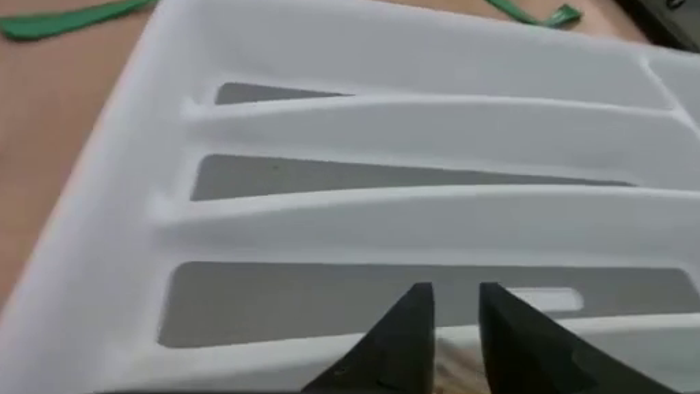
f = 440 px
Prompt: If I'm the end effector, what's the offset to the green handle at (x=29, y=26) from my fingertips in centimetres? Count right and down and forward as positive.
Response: -21.7, -7.3, +16.2

